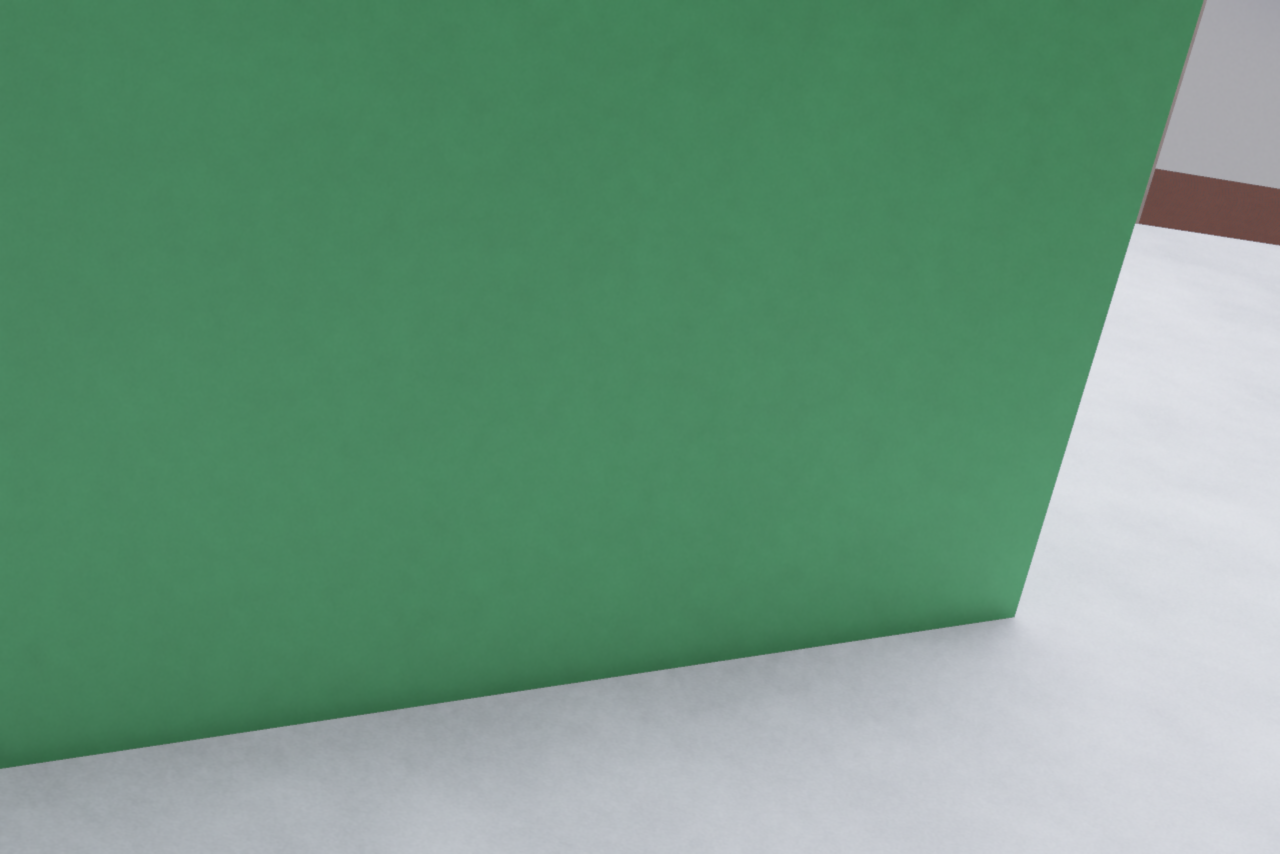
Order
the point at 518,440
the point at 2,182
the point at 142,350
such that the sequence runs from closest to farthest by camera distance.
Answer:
1. the point at 2,182
2. the point at 142,350
3. the point at 518,440

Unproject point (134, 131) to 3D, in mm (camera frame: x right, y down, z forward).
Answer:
(-84, -49, 345)

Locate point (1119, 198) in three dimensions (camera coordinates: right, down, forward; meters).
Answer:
(0.116, -0.055, 0.505)

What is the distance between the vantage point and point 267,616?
0.402 m

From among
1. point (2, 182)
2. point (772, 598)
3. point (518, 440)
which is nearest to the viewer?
point (2, 182)

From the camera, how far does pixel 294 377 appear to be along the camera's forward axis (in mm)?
384

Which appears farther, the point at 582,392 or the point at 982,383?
the point at 982,383

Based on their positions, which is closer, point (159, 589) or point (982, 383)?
point (159, 589)

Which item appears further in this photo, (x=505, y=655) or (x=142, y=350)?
(x=505, y=655)

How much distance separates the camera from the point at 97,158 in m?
0.343

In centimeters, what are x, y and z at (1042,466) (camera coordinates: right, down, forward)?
(10.2, 1.0, 53.0)

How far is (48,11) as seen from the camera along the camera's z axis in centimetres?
32.9

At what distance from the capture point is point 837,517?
1.609 feet

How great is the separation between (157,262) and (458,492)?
0.087 m

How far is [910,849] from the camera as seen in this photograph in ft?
1.391

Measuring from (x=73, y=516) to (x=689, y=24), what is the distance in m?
0.149

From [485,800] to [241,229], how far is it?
4.79 inches

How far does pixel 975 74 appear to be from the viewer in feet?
1.502

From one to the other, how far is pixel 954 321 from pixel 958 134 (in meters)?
0.047

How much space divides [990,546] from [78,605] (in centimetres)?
24.5

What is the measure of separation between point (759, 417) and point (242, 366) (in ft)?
0.426

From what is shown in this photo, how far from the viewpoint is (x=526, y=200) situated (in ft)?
1.309

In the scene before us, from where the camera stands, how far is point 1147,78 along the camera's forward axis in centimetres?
49.3
